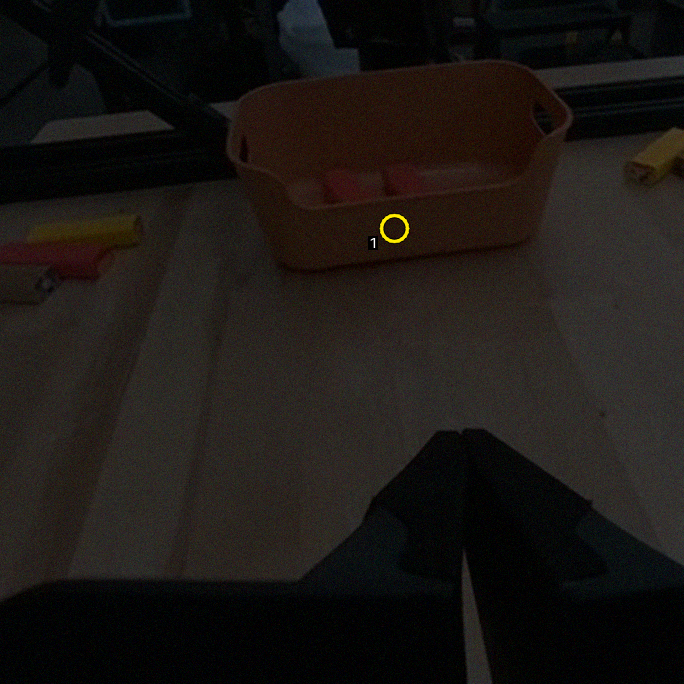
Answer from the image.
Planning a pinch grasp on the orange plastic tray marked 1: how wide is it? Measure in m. 0.188 meters
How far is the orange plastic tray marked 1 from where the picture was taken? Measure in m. 0.368 meters
